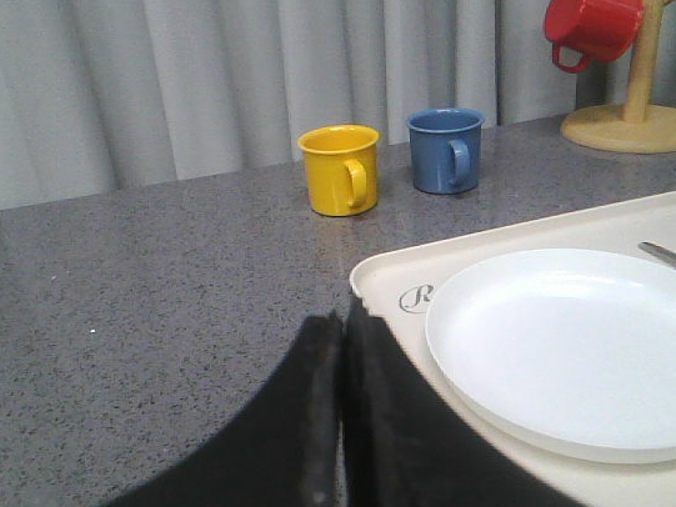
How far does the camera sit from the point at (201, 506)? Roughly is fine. 6 cm.
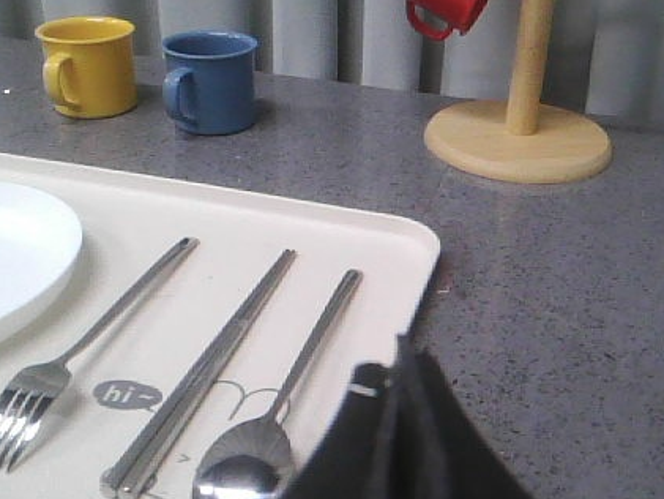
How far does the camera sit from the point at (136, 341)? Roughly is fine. 39 cm.
